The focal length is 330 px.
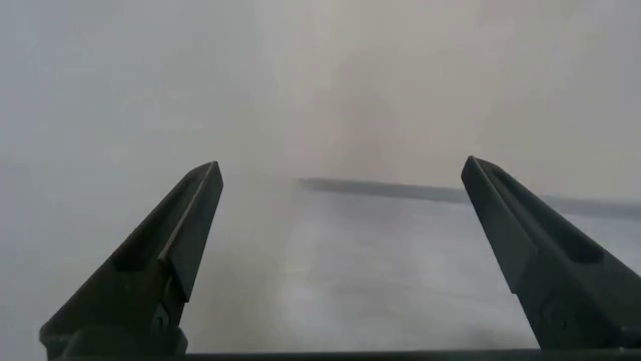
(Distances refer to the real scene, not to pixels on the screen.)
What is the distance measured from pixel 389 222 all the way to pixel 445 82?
15.22 inches

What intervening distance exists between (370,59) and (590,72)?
37.1cm

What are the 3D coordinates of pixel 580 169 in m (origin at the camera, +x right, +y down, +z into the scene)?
(0.559, -0.029, 0.684)

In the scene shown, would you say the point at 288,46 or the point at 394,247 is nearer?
the point at 288,46

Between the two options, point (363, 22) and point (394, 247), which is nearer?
point (363, 22)

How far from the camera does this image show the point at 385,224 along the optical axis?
0.85 meters

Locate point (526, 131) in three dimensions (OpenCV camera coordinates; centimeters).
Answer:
(41.3, -10.4, 64.1)

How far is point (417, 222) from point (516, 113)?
0.35 m

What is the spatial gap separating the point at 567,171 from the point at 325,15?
607 mm

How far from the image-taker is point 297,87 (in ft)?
2.14

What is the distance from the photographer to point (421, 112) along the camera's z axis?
64.9cm

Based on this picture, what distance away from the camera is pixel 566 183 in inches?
28.20

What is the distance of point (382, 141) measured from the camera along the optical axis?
0.72 metres

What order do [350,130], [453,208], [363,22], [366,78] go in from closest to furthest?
[363,22], [366,78], [350,130], [453,208]

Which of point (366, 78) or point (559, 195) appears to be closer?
point (366, 78)

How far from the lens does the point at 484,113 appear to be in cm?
62.8

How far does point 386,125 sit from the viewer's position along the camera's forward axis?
68.4 cm

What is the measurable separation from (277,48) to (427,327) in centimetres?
63.6

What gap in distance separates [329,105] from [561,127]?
456 mm

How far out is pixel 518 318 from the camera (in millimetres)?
672

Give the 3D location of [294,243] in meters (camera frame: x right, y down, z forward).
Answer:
(-0.061, 0.148, 0.815)

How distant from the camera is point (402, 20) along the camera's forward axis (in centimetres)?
52.9

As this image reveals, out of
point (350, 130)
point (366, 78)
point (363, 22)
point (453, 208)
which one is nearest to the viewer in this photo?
point (363, 22)
